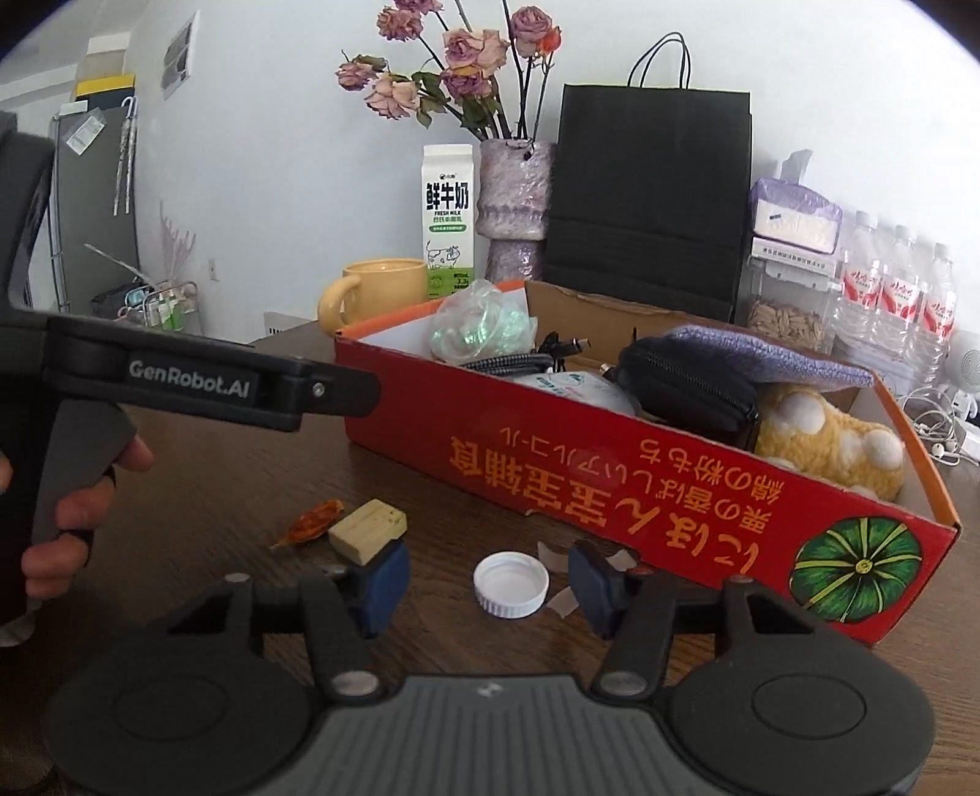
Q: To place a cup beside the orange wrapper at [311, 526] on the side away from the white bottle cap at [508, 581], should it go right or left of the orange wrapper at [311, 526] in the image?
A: Left
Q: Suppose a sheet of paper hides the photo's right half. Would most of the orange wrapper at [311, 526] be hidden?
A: No
